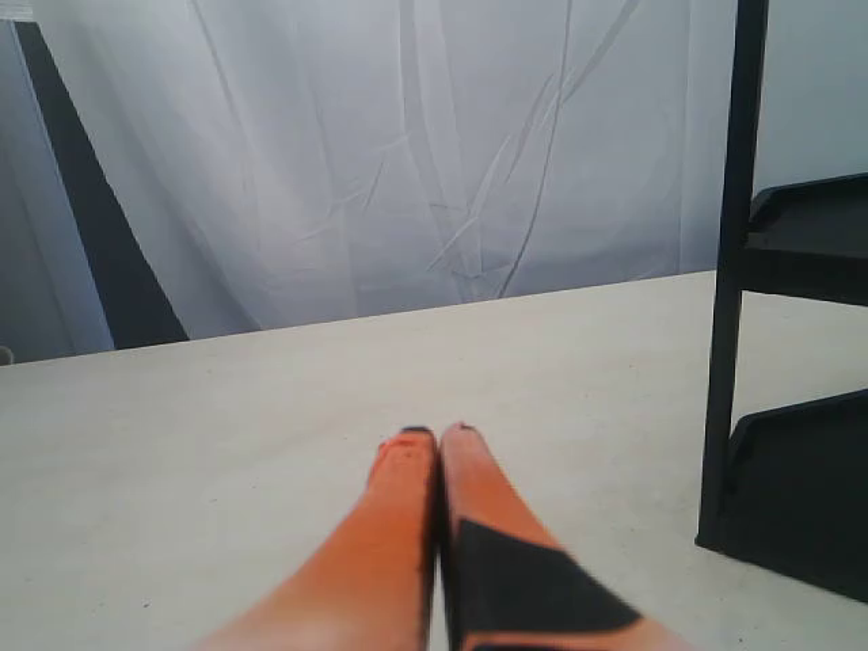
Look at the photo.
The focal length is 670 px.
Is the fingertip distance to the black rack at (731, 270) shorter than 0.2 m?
no
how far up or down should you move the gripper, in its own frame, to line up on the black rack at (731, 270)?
down by 0.029 m
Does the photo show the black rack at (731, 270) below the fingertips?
no
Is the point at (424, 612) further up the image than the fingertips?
no
